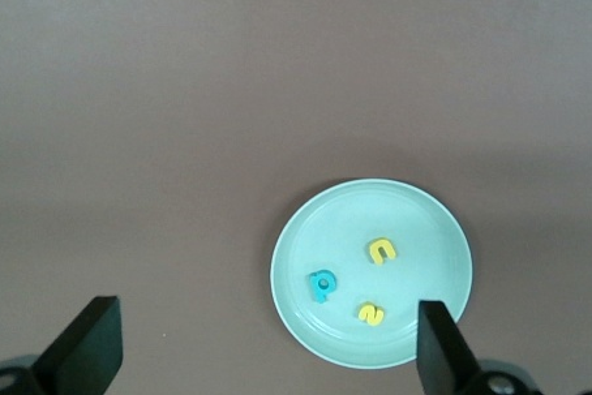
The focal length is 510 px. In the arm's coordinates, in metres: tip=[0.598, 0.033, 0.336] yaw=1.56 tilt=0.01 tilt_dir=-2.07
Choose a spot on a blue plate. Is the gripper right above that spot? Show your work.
Blue plate: at (325, 275)
Spot straight below the gripper: (294, 149)
Gap right in the image ≈ 0.029 m
Gap up in the image ≈ -0.129 m
Image right, in the arm's axes = (cos(yaw), sin(yaw)) = (cos(1.56), sin(1.56)) = (0.011, 1.000)
Image up, in the arm's axes = (-sin(yaw), cos(yaw)) = (-1.000, 0.011)
Move = gap right · image right + gap up · image up = 0.029 · (0.011, 1.000) + (-0.129) · (-1.000, 0.011) = (0.129, 0.028) m
Goal = tip + move = (0.598, 0.033) + (0.129, 0.028) = (0.727, 0.061) m
Length of the move = √(0.129² + 0.028²) = 0.132 m
Lined up (within 0.02 m)? 0.132 ≥ 0.02, so no
